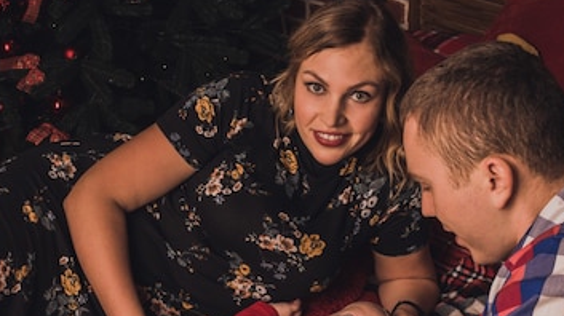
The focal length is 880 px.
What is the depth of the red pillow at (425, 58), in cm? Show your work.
Opposite edges: (406, 33), (430, 68)
Real size ≈ 12.2 cm
Apparent size = √((430 - 406)² + (68 - 33)²) = 42 px
Depth = focal length × real size / apparent size = 880 × 12.2 / 42 = 255.6 cm
